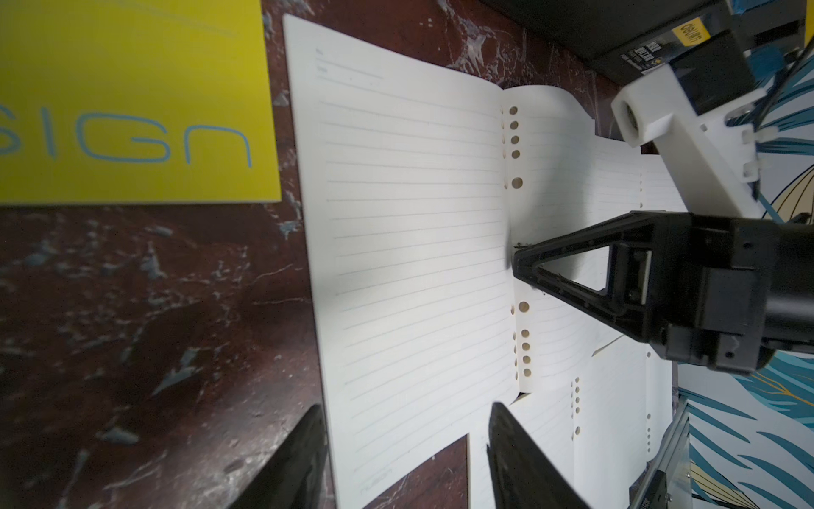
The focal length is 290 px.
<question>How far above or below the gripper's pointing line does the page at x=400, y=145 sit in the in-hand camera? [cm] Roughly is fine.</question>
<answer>7 centimeters up</answer>
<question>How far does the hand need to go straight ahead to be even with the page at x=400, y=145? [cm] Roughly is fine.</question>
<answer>about 10 centimeters</answer>
